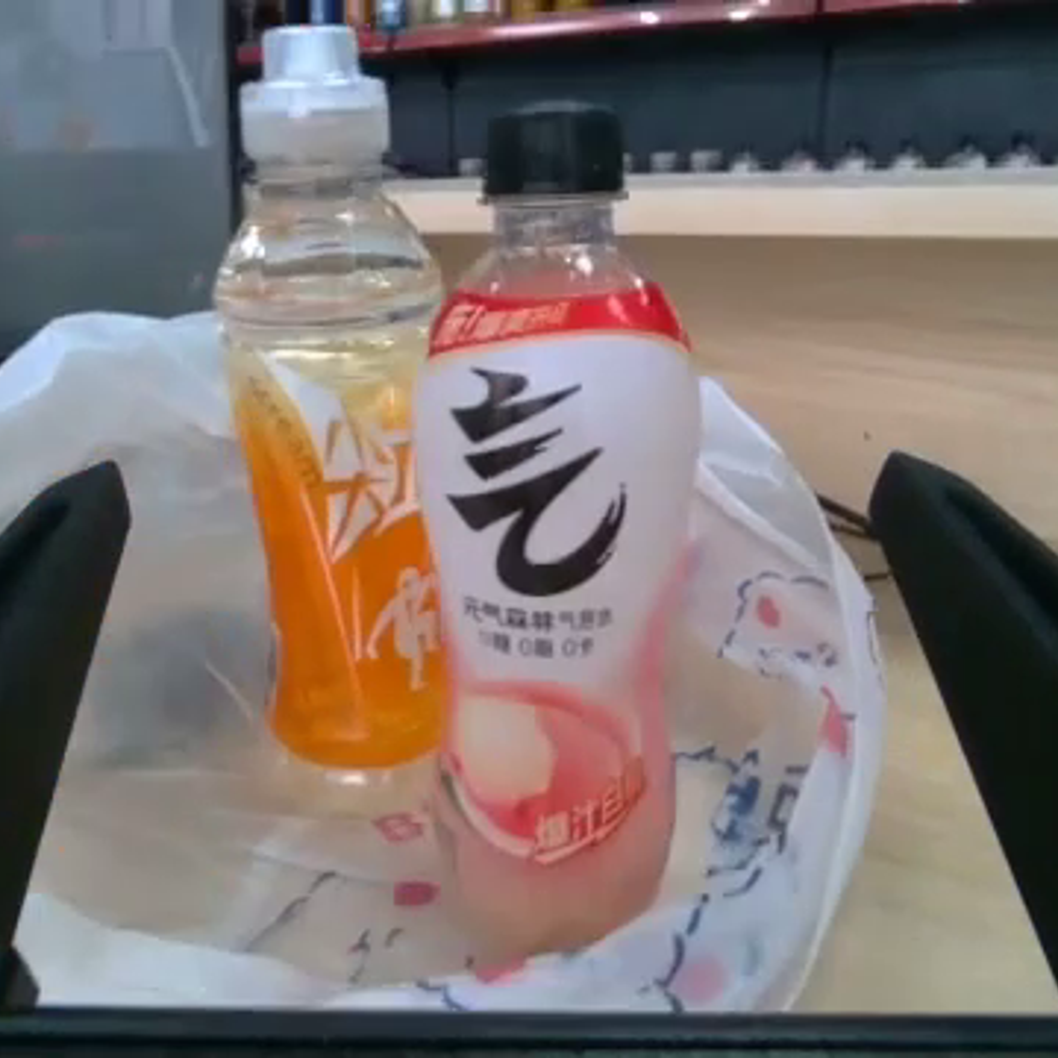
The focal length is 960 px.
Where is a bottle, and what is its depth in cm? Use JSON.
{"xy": [553, 392], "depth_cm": 19.0}
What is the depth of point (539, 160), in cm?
19.4
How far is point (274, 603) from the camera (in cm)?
29.9
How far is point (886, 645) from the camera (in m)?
0.40
